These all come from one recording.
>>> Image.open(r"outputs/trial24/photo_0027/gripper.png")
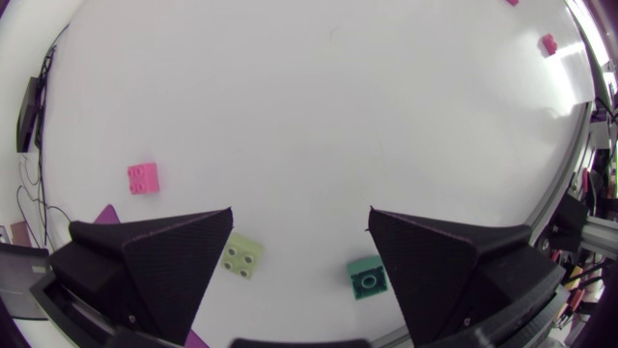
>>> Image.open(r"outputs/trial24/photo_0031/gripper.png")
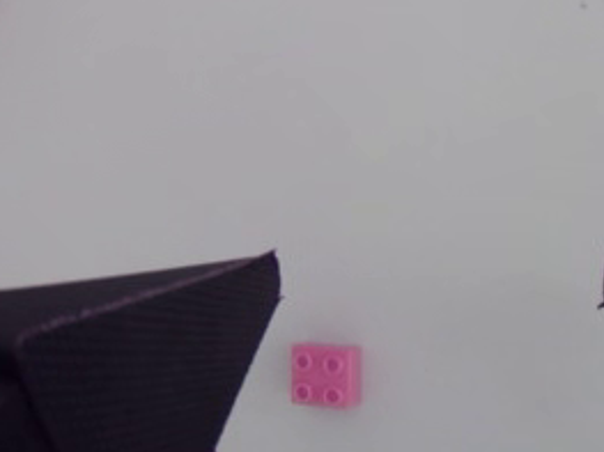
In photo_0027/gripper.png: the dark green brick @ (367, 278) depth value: 17.0 centimeters
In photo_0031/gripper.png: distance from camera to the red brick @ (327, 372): 25.2 centimeters
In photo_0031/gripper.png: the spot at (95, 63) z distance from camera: 38.3 centimeters
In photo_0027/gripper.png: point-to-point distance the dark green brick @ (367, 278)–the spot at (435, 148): 13.6 centimeters
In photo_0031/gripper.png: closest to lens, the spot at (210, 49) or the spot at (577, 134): The spot at (577, 134)
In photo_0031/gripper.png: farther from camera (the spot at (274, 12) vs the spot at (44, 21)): The spot at (44, 21)
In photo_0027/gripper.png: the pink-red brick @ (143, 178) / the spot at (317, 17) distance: 23.9 centimeters
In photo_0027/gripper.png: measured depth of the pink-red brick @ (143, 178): 18.3 centimeters
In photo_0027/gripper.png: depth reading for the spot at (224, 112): 19.4 centimeters
